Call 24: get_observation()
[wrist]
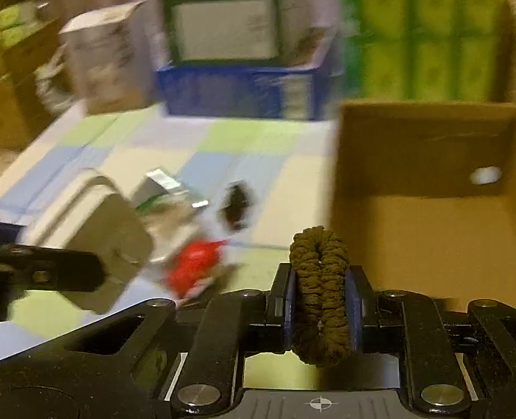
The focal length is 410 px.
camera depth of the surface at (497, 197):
18.0 inches
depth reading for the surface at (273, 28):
22.3 inches
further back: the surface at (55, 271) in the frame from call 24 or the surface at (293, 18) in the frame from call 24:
the surface at (293, 18) in the frame from call 24
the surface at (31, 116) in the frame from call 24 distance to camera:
50.1 inches
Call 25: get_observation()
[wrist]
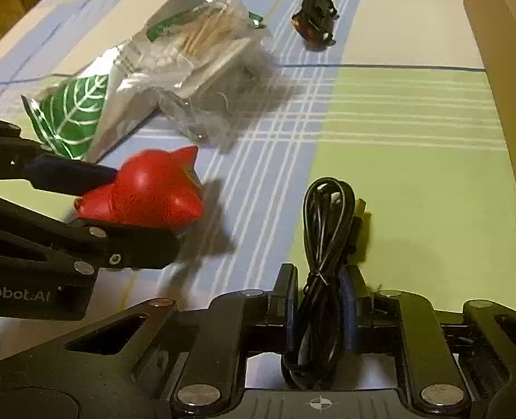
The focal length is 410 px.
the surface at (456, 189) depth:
7.6 inches
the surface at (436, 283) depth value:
6.6 inches
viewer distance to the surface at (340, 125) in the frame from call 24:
16.1 inches
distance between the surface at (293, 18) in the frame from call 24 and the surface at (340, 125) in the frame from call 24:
11.6 inches
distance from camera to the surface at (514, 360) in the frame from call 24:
2.3 inches
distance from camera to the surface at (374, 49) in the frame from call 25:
10.9 inches
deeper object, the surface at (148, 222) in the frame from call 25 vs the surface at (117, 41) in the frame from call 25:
the surface at (117, 41) in the frame from call 25
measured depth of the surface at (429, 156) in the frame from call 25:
8.3 inches
